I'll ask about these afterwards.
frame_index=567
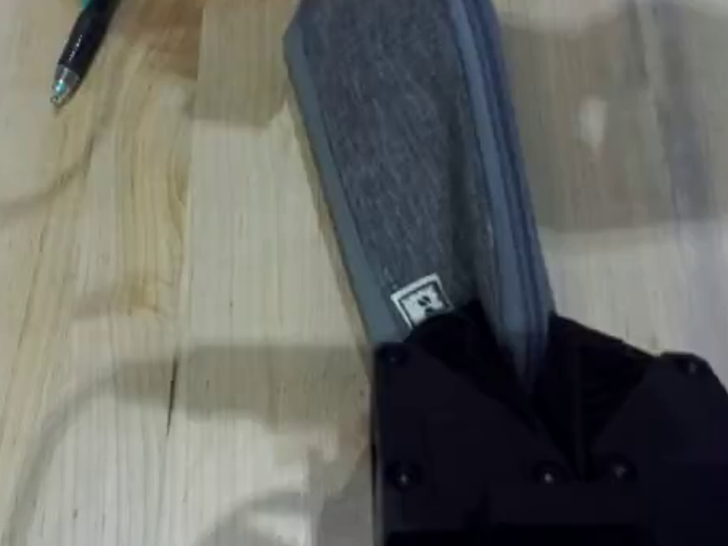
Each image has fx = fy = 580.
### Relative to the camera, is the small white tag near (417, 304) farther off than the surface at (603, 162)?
Nope.

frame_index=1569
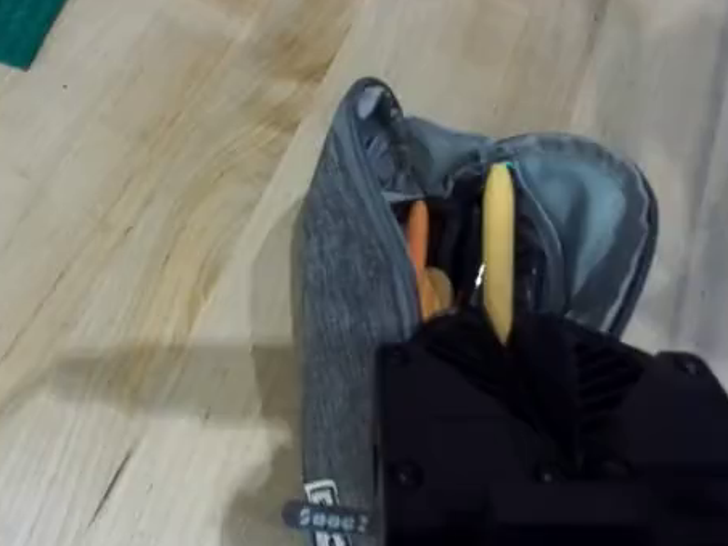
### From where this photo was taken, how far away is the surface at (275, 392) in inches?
Measured from the camera, the surface at (275, 392) is 10.3 inches away.

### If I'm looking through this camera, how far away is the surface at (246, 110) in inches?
In this image, the depth of the surface at (246, 110) is roughly 11.9 inches.

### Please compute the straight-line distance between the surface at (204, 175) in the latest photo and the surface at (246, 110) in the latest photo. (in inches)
Taking depth into account, the surface at (204, 175) in the latest photo and the surface at (246, 110) in the latest photo are 1.7 inches apart.

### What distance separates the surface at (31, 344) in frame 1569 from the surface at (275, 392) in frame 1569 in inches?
Measured point to point, the surface at (31, 344) in frame 1569 and the surface at (275, 392) in frame 1569 are 4.2 inches apart.

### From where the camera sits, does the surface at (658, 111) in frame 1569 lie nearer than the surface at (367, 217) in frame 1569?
Nope.

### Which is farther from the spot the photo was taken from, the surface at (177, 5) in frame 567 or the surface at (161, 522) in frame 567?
Seen from the camera, of the surface at (177, 5) in frame 567 and the surface at (161, 522) in frame 567 the further one is the surface at (177, 5) in frame 567.

